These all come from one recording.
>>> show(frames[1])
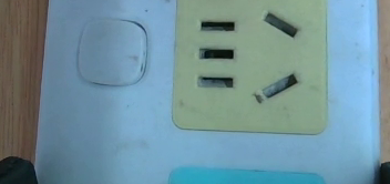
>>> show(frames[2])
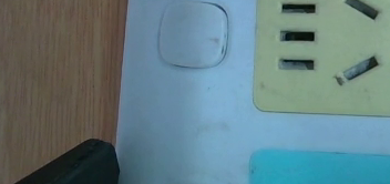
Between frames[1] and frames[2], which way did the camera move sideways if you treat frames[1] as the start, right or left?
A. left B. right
A
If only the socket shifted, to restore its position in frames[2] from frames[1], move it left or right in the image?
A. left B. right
B
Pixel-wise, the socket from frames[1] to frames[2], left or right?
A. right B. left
A
